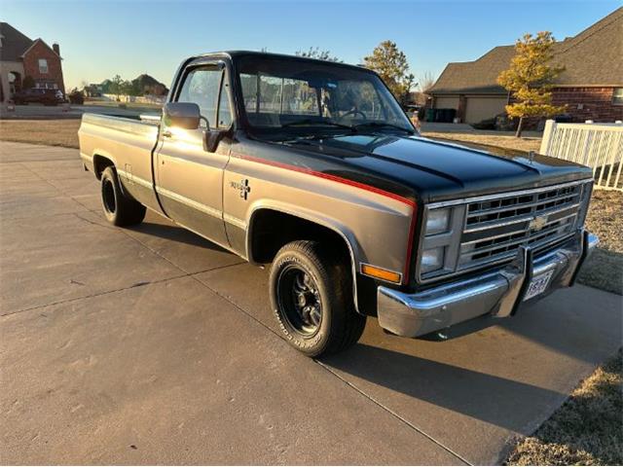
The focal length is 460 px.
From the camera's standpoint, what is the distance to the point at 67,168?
1034 centimetres

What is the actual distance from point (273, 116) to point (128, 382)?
7.02 ft

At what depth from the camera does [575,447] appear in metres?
2.37

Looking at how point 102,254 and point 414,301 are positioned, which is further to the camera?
point 102,254

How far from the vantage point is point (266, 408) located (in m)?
2.58

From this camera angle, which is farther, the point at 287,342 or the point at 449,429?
the point at 287,342

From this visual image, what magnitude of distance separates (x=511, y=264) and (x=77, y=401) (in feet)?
8.54

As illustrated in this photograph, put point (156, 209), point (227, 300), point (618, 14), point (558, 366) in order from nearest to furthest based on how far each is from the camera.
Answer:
point (558, 366) → point (227, 300) → point (156, 209) → point (618, 14)

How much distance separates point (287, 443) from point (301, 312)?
104 centimetres

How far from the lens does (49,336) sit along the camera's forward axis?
3236mm

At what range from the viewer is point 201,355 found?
307 cm

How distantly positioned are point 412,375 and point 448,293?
32.4 inches

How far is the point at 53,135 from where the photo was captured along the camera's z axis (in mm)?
17562

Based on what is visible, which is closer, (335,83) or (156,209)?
(335,83)

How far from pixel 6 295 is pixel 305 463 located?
10.1 feet

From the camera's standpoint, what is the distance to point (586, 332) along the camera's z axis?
3.62m

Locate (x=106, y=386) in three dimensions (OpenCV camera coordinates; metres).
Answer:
(-1.21, 0.91, 2.72)

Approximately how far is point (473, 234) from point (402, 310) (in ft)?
2.00

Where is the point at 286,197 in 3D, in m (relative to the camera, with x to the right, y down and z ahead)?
(-0.16, -0.22, 2.90)

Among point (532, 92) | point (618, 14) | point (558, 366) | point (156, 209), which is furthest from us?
point (618, 14)

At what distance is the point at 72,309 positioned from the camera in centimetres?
364

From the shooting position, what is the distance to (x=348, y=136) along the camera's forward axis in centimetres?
351

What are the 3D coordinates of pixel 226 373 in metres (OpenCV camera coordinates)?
(-0.53, 0.88, 2.88)
